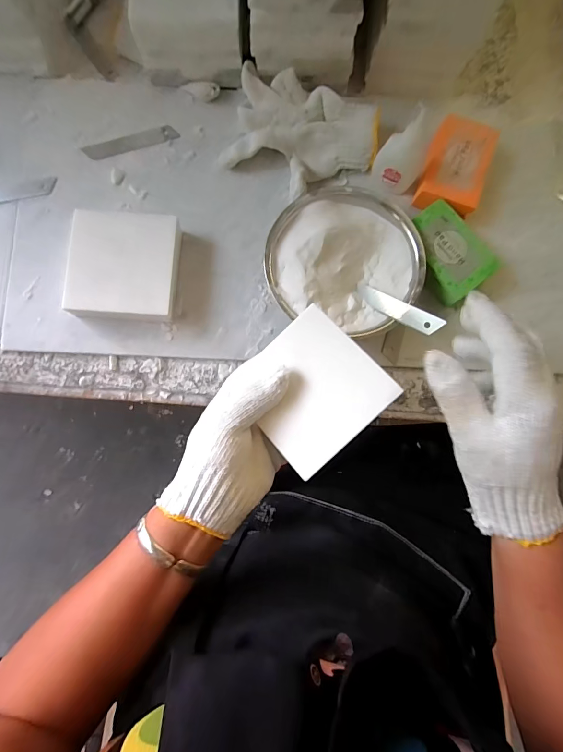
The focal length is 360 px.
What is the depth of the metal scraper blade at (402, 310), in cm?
33.7
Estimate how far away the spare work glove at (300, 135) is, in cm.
37.6
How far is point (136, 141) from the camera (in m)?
0.391
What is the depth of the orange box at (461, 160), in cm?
37.8
